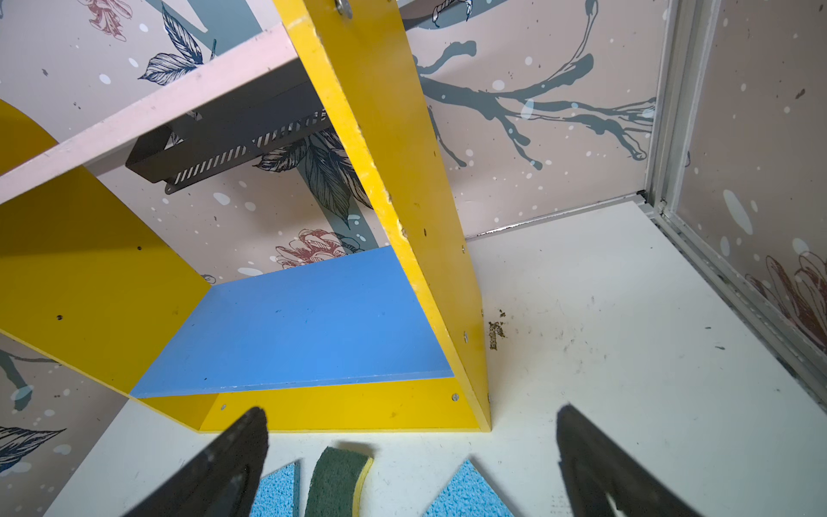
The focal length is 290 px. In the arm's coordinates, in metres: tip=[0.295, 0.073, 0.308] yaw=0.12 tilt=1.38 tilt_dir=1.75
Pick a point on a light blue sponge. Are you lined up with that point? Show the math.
Light blue sponge: at (277, 496)
Going straight down, the gripper lands: below the image
Error right in the image ≈ -0.285 m
Error up in the image ≈ 0.074 m
Image right, in the arm's axes = (cos(yaw), sin(yaw)) = (cos(0.12), sin(0.12)) = (0.993, 0.120)
Image up, in the arm's axes = (-sin(yaw), cos(yaw)) = (-0.120, 0.993)
Move = error right × image right + error up × image up = -0.285 × (0.993, 0.120) + 0.074 × (-0.120, 0.993) = (-0.292, 0.039) m
Goal = tip + move = (0.295, 0.073) + (-0.292, 0.039) = (0.003, 0.112) m
Length of the move = √((-0.292)² + 0.039²) = 0.295 m
Lined up (within 0.02 m)? 0.295 ≥ 0.02, so no
